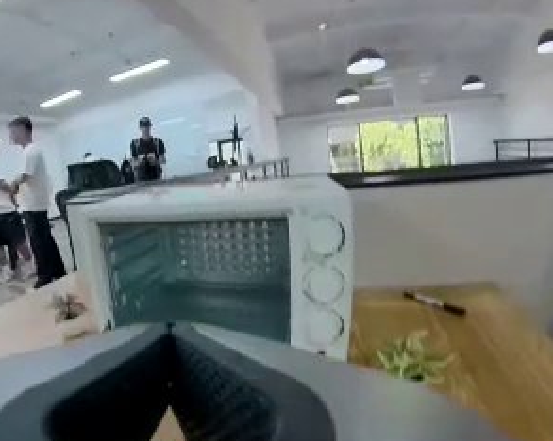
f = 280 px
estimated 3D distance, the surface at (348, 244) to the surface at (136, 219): 301mm.
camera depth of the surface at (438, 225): 660mm.
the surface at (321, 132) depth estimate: 5841mm.
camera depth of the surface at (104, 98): 4901mm.
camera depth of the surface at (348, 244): 379mm.
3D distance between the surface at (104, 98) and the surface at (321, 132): 4657mm.
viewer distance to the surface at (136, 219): 396mm.
